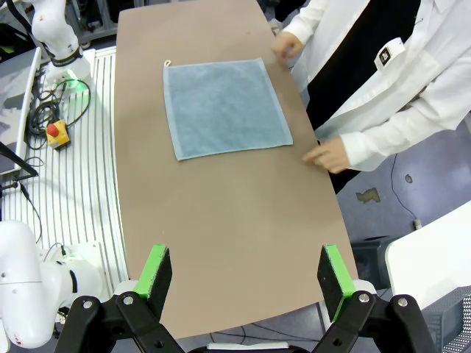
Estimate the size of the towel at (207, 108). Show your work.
True span ≈ 35.3 cm
Endpoints: (166, 114), (278, 98)
Apparent span = √((278 − 166)² + (114 − 98)²) = 113 px
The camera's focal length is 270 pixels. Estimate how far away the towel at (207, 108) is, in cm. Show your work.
Depth = focal length × true span ÷ apparent span = 270 × 35.3 ÷ 113 = 84.3 cm
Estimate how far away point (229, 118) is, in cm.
77.5
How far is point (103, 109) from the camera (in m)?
0.880
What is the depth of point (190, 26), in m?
0.884
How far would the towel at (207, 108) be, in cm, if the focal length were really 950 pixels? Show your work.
Depth = focal length × true span ÷ apparent span = 950 × 35.3 ÷ 113 = 296.8 cm
